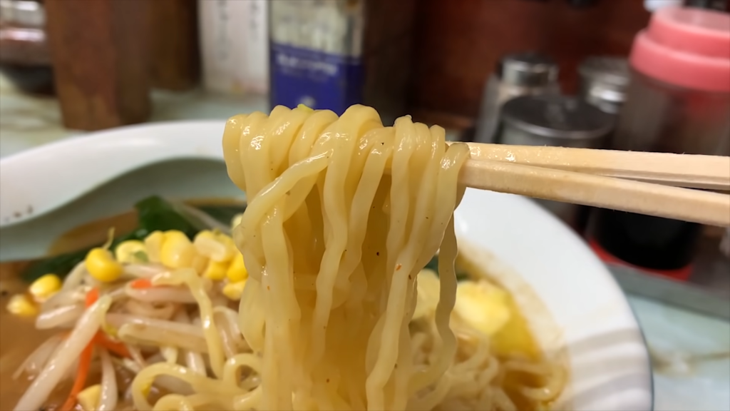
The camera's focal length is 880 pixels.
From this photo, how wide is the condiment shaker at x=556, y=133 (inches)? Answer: 2.4 in
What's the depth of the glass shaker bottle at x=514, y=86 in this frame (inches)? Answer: 21.0 in
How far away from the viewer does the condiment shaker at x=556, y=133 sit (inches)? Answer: 18.5 in
